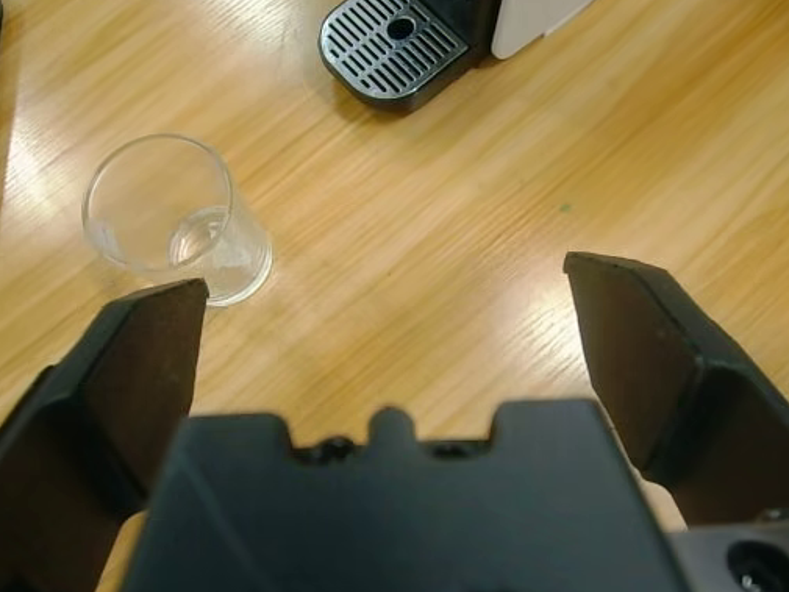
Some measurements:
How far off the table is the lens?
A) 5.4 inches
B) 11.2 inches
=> B) 11.2 inches
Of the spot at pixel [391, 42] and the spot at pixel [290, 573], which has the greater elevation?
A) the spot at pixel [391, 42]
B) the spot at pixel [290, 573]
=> B) the spot at pixel [290, 573]
